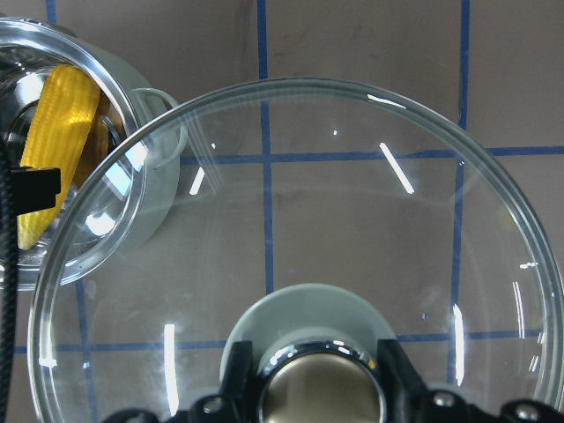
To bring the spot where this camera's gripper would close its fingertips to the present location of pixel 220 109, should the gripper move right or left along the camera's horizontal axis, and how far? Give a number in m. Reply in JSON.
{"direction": "left", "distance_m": 0.042}

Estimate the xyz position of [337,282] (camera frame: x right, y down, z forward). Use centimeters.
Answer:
(6.2, 9.2, 51.0)

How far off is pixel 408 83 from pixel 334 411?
0.437m

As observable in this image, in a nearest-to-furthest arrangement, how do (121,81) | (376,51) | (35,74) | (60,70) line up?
(121,81) < (60,70) < (35,74) < (376,51)

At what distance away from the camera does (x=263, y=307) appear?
0.153m

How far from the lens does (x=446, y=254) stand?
0.459 metres

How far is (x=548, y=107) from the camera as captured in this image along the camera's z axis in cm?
49.0

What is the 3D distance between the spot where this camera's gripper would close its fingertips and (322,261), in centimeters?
34.6

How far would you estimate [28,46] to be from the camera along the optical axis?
1.175 feet

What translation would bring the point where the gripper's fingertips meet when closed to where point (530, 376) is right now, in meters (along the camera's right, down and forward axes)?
(0.103, 0.019, 0.031)

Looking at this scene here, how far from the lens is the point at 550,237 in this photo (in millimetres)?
514

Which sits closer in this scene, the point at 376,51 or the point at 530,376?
the point at 530,376

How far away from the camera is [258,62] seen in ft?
1.567

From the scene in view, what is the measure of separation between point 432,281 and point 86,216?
40.2 cm

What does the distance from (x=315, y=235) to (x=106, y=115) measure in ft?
0.857

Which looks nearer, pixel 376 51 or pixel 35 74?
pixel 35 74

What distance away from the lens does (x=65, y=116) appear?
0.389 m

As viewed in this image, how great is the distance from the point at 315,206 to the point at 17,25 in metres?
0.328

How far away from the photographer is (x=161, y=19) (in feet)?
1.534

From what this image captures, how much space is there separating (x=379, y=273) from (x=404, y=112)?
35.1 centimetres

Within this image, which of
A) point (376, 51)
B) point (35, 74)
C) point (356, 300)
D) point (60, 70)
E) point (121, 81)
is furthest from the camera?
point (376, 51)

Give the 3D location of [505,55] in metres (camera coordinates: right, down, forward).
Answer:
(0.258, -0.181, 0.480)

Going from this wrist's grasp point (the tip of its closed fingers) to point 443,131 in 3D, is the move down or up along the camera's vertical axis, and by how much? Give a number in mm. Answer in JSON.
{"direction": "up", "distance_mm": 95}

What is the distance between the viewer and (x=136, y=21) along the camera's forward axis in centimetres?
46.7

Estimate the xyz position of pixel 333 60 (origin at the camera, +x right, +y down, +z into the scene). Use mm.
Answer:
(54, -175, 479)

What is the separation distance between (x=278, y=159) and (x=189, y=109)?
0.278 metres

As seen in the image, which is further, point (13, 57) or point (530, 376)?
point (13, 57)
